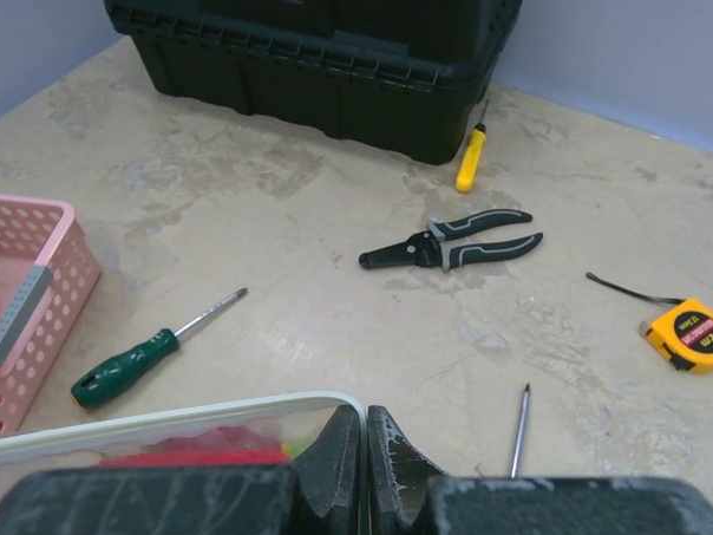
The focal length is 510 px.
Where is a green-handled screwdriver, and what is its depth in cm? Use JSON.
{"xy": [111, 378], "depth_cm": 39.8}
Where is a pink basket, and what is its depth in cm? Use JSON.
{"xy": [24, 248], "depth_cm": 47.1}
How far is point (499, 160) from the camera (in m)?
0.563
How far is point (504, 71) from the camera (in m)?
0.637
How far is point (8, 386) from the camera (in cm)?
37.2
